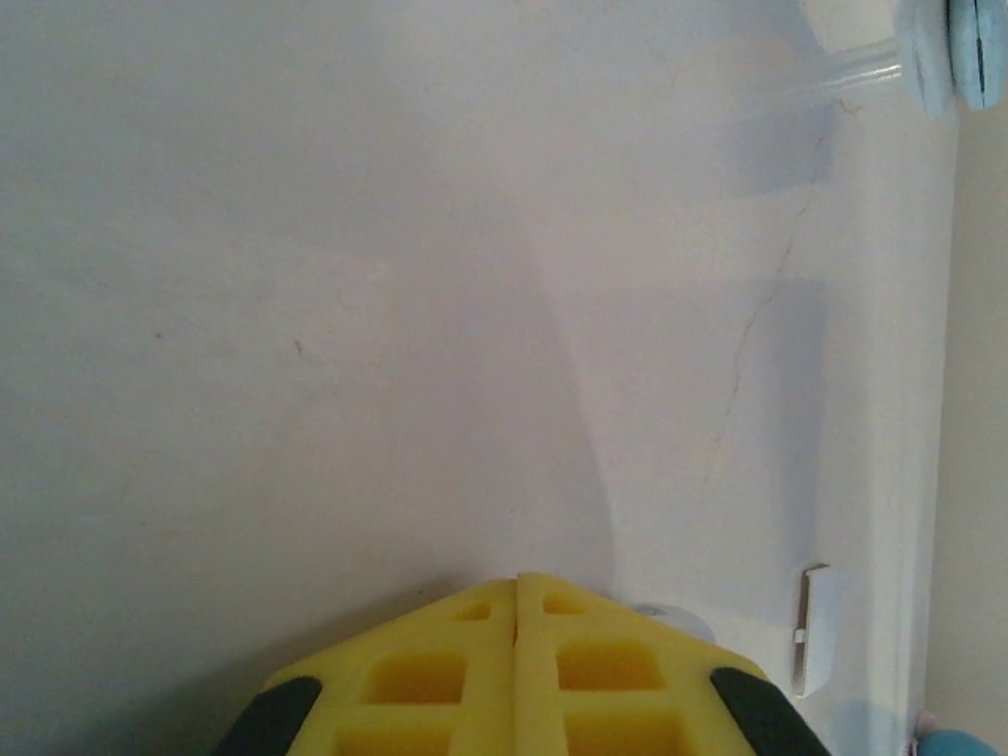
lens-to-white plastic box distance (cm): 7.4
